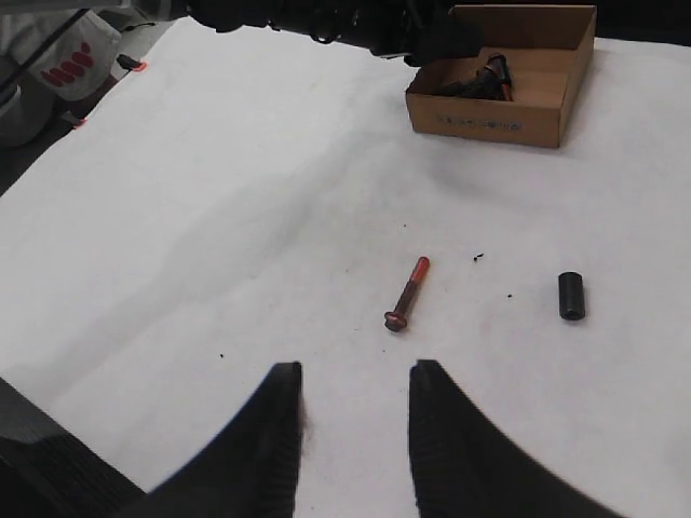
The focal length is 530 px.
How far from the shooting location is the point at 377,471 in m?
0.380

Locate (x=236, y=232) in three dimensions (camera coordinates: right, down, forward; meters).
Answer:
(-0.116, -0.003, 0.538)

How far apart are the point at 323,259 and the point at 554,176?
221 mm

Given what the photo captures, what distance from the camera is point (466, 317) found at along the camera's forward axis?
16.69 inches

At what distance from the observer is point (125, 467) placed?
43.3 cm

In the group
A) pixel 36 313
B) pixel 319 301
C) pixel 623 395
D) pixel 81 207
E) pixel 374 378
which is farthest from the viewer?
pixel 81 207

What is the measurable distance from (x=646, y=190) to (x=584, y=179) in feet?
0.157

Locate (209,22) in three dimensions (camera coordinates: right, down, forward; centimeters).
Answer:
(-9.9, -14.9, 37.1)

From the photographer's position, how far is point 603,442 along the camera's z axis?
352mm

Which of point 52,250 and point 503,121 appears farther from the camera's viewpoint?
point 52,250

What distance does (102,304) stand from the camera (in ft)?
1.750

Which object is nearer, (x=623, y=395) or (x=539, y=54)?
(x=623, y=395)

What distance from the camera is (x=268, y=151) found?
591 mm

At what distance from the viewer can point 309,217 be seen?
0.523 m

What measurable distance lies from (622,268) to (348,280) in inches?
8.70

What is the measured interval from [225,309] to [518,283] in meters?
0.261

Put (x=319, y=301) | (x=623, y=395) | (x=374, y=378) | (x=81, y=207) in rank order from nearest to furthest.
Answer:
(x=623, y=395), (x=374, y=378), (x=319, y=301), (x=81, y=207)

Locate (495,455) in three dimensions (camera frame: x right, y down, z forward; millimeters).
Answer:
(21, 33, 79)

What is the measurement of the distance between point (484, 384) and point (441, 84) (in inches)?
12.96

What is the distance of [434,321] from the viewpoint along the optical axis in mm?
430

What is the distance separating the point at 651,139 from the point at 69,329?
1.875ft

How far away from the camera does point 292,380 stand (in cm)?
10.2

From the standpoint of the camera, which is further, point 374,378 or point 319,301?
point 319,301
